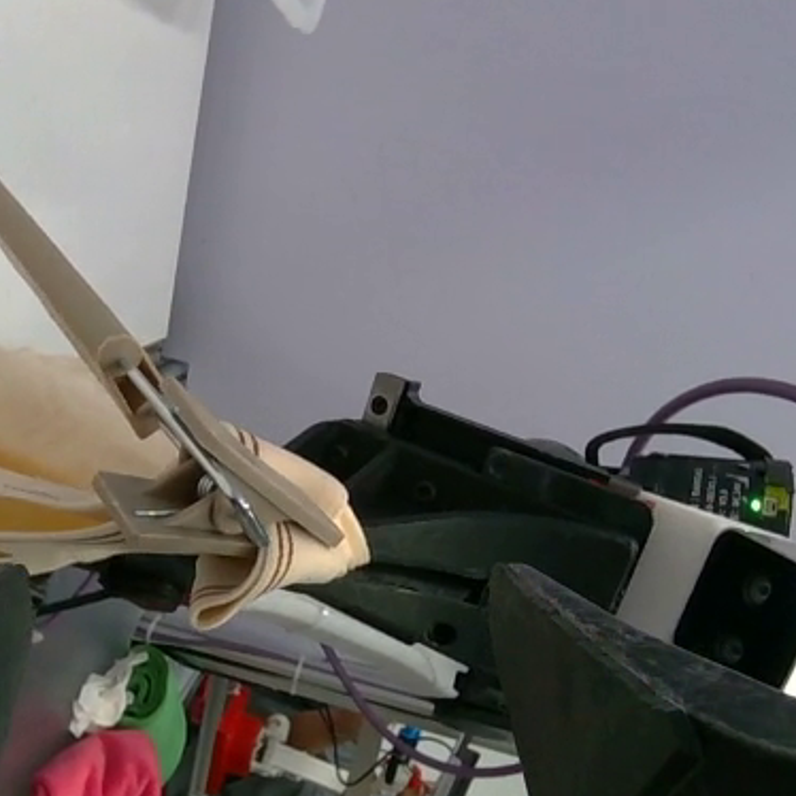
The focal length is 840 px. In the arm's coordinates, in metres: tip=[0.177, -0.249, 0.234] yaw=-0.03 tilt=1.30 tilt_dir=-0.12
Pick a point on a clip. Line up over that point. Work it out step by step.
Clip: at (154, 401)
Spot straight below the gripper: left of the picture
Error right in the picture ≈ 0.026 m
Error up in the picture ≈ 0.011 m
Picture right, in the arm's axes = (cos(yaw), sin(yaw)) = (cos(-0.03), sin(-0.03)) = (1.000, -0.030)
Picture up, in the arm's axes = (-sin(yaw), cos(yaw)) = (0.030, 1.000)
Move = error right · picture right + error up · picture up = 0.026 · (1.000, -0.030) + 0.011 · (0.030, 1.000) = (0.026, 0.010) m
New position = tip + move = (0.177, -0.249) + (0.026, 0.010) = (0.203, -0.239) m
Distance to move = √(0.026² + 0.010²) = 0.028 m
Lined up already (within 0.02 m)? 0.028 ≥ 0.02, so no
